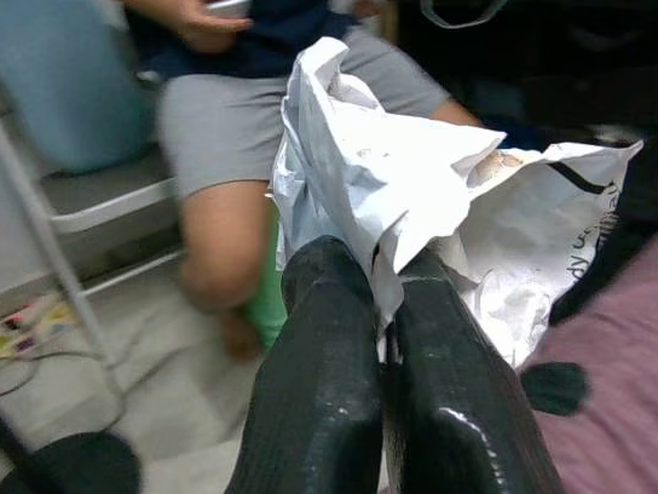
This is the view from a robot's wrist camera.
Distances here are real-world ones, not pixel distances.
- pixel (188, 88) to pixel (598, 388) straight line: 28.7 in
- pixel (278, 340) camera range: 2.5 in
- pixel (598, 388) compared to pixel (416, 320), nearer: pixel (416, 320)
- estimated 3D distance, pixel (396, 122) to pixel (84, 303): 49.8 in
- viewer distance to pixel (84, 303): 47.1 in
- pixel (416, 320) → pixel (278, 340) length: 0.7 in
